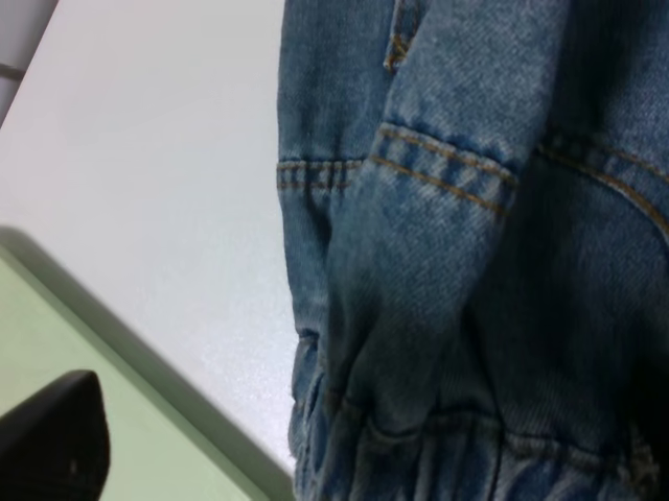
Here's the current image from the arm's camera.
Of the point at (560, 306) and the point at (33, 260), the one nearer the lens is the point at (560, 306).
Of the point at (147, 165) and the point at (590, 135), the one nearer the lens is the point at (590, 135).
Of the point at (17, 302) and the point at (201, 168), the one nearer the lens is the point at (201, 168).
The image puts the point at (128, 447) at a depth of twenty-five centimetres.
